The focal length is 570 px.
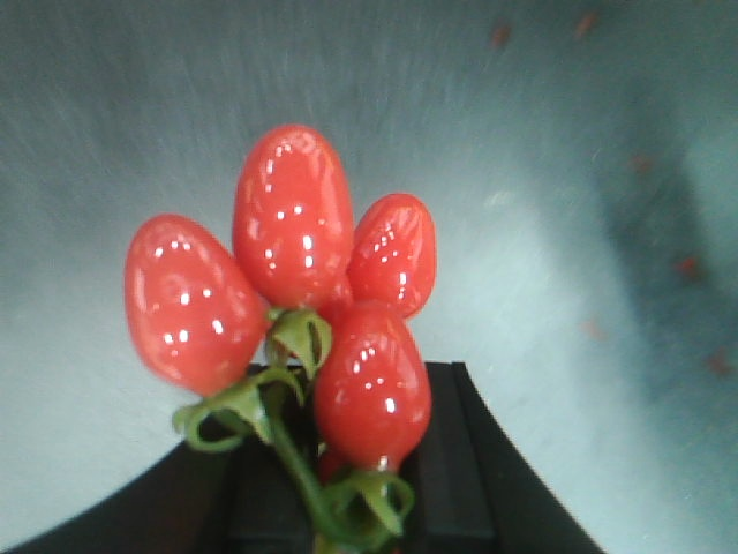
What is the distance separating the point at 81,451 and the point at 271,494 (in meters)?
0.222

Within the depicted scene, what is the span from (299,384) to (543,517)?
3.7 cm

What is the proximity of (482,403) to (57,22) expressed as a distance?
0.274 meters

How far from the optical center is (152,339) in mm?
84

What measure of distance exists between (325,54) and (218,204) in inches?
3.74

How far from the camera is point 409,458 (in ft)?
0.271

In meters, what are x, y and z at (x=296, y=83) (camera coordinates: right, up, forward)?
(-0.029, 0.085, 0.289)

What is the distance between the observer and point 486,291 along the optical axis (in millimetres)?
293

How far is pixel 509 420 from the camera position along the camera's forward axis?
0.289m

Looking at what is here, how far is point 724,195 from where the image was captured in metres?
0.318

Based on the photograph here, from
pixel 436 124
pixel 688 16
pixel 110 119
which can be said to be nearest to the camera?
pixel 110 119

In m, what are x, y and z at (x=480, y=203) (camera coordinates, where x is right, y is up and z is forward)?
(0.066, 0.025, 0.298)

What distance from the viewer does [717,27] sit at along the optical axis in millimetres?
328

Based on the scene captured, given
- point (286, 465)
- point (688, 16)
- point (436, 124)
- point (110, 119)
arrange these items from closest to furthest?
point (286, 465) < point (110, 119) < point (436, 124) < point (688, 16)

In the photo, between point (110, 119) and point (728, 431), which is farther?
point (728, 431)

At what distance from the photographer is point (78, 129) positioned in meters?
0.270

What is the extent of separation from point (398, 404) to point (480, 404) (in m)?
0.021

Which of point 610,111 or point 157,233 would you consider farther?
point 610,111

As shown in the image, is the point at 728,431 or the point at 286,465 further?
the point at 728,431

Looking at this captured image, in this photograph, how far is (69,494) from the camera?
0.846 feet

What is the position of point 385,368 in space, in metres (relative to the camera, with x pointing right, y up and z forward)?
(0.005, -0.017, 0.084)

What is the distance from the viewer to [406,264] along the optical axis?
0.117 meters

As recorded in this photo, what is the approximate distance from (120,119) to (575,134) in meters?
0.234
